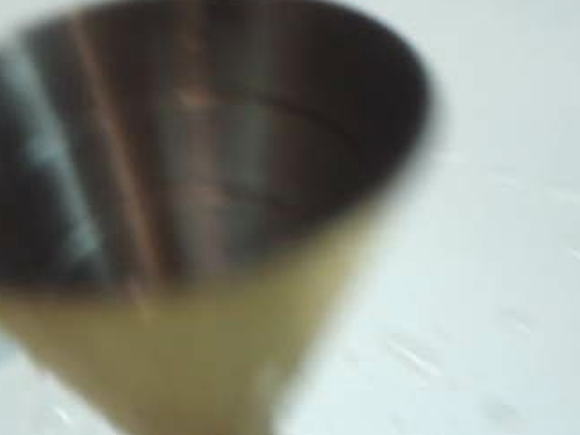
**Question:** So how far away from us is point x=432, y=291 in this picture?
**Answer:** Close to 21.0 cm.

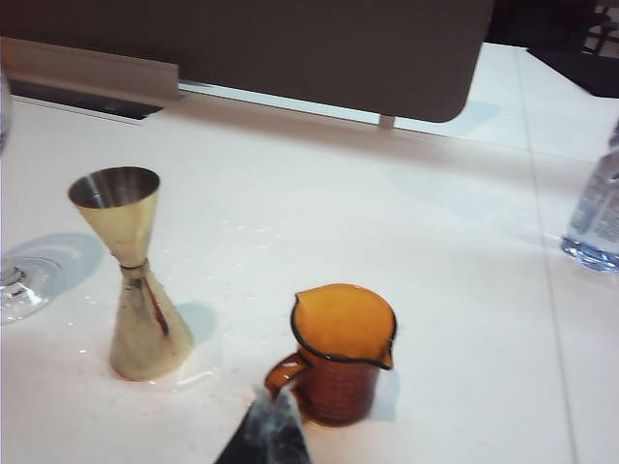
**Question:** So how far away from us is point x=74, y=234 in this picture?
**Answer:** Close to 39.1 cm.

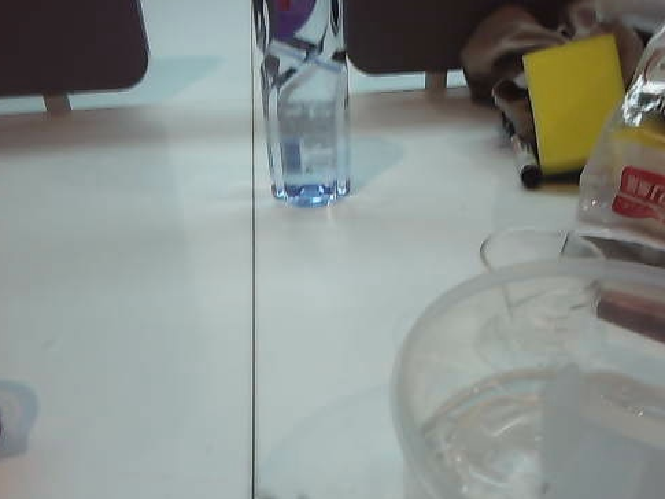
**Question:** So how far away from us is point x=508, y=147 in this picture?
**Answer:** Close to 55.0 cm.

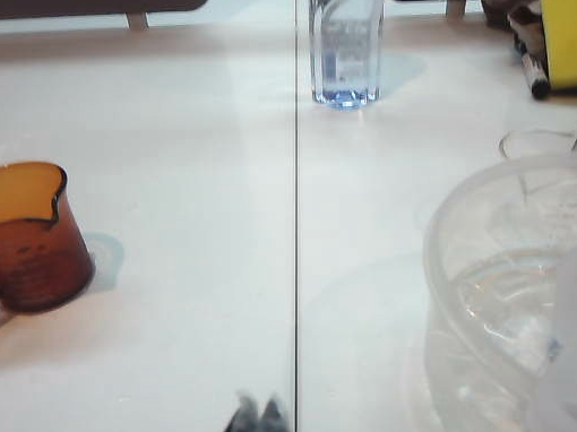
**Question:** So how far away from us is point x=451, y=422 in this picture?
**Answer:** Close to 21.2 cm.

